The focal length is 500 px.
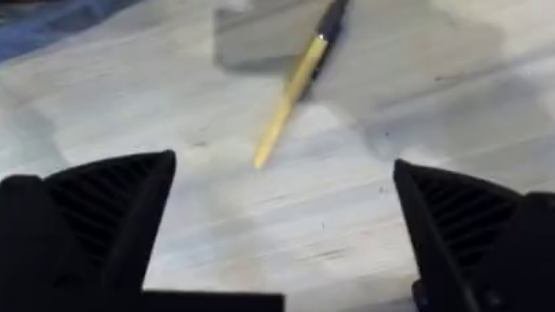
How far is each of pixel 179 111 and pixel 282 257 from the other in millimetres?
152

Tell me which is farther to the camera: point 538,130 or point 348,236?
point 348,236

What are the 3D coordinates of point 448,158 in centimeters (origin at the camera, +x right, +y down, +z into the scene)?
(12.8, 0.1, 37.4)

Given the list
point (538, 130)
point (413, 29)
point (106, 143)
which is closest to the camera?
point (413, 29)

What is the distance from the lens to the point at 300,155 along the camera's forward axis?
0.38 metres

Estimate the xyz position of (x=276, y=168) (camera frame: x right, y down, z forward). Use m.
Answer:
(-0.001, 0.010, 0.390)

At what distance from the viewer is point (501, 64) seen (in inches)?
13.35

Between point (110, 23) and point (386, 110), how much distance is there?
20.8 cm

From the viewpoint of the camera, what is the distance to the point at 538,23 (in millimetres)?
325

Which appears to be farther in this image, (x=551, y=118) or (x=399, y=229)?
(x=399, y=229)

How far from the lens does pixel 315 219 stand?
1.340 feet

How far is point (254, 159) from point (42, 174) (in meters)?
0.18

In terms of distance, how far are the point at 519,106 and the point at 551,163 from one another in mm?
54

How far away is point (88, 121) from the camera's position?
38.4cm

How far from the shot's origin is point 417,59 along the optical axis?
1.121 ft

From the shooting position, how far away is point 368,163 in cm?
38.2

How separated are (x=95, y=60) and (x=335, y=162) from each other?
19.5cm

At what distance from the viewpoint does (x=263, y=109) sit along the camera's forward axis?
36.8cm

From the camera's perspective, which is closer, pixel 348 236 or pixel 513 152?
pixel 513 152

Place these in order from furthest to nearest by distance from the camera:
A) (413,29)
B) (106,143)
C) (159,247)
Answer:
1. (159,247)
2. (106,143)
3. (413,29)

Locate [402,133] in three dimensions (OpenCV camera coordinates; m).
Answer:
(0.093, -0.017, 0.368)

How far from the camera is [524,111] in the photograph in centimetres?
35.3

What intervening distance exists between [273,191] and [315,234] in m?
0.05
